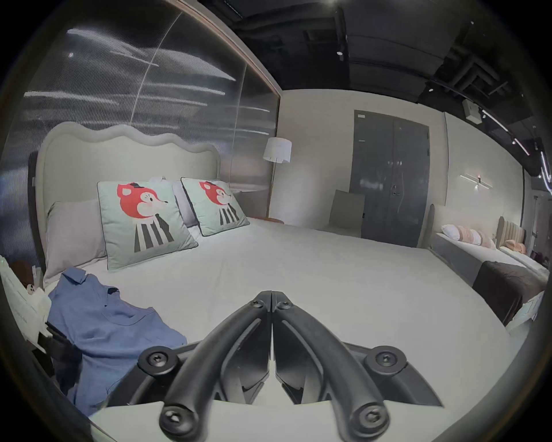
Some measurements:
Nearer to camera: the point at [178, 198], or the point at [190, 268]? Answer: The point at [190, 268].
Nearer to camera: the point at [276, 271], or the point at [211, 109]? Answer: The point at [276, 271].
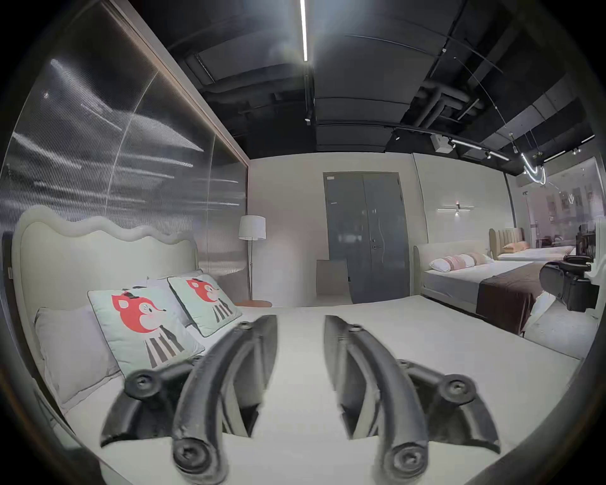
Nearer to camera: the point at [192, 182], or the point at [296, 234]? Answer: The point at [192, 182].
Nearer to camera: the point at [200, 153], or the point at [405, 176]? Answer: The point at [200, 153].
